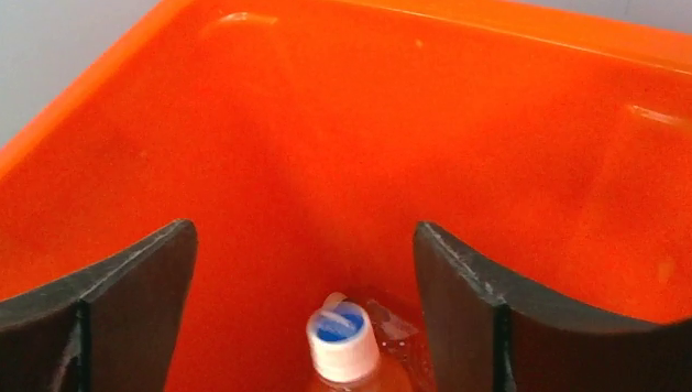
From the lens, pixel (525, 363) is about 2.8 inches away.
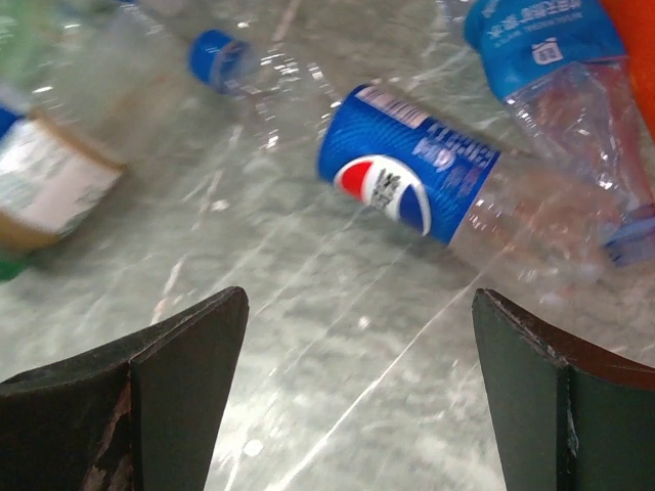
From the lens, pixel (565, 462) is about 2.9 inches away.
